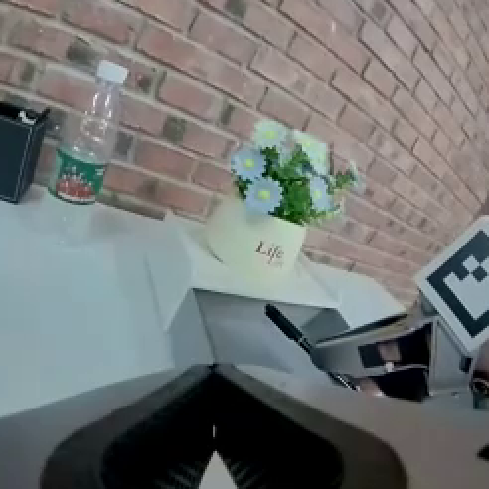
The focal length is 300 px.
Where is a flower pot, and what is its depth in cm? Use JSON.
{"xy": [253, 243], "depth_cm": 34.2}
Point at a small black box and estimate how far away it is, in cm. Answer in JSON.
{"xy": [6, 134], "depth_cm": 34.6}
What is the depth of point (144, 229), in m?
0.509
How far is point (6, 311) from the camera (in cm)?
24.0
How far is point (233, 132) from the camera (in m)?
0.550
